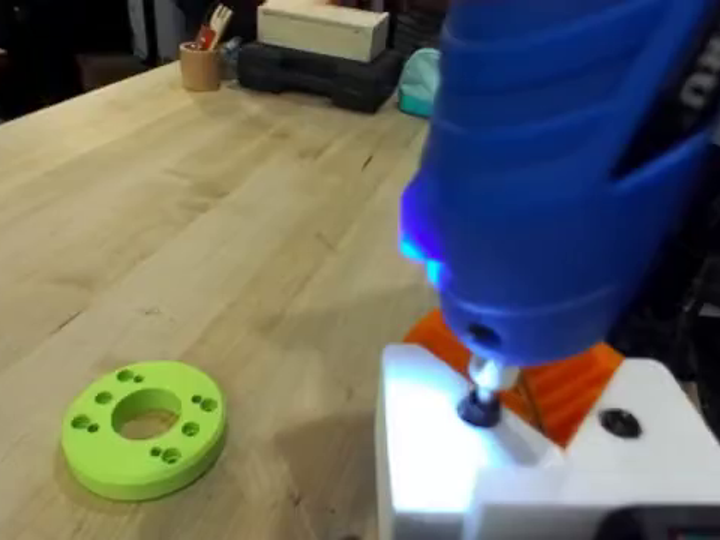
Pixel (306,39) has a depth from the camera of 0.837 meters.
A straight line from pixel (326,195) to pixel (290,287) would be 0.172 meters long.
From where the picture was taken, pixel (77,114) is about 0.694 meters away.
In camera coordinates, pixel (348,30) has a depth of 0.815 meters.
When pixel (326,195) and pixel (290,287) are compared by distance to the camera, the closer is pixel (290,287).
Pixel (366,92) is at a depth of 0.810 meters.
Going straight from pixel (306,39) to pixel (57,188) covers 0.457 meters.
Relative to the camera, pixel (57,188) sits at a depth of 0.539 meters.
